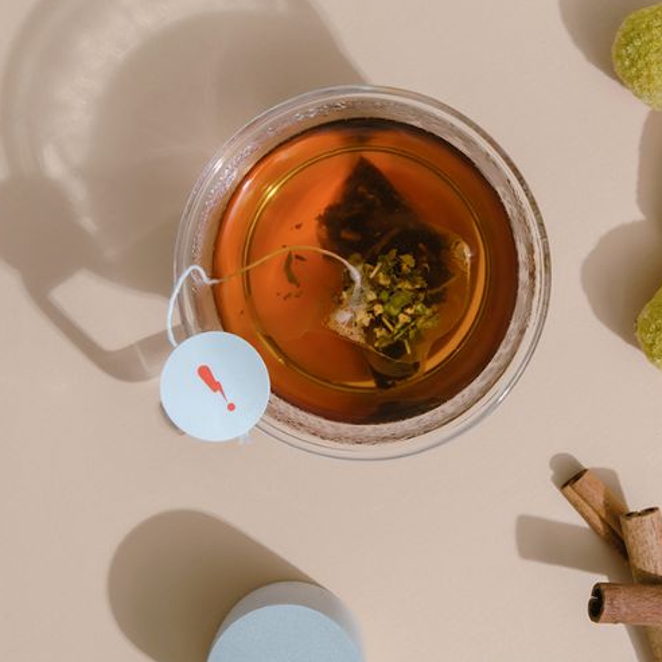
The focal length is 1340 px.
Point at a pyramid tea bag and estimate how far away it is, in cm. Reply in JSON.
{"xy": [393, 276], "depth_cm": 34.7}
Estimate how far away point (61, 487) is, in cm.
36.8
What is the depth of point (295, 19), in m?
0.364
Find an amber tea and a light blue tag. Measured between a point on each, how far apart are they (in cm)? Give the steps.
Amber tea: pixel (366, 269), depth ~ 34.8 cm
Light blue tag: pixel (214, 386), depth ~ 31.7 cm
Offset across the image ~ 4.6 cm
Depth offset = 34.8 - 31.7 = 3.1 cm
Straight-line distance = sqrt(offset across the image**2 + depth offset**2) = sqrt(4.6**2 + 3.1**2) = 5.5 cm
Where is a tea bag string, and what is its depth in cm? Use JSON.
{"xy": [250, 267], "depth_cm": 34.7}
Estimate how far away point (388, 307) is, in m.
0.346
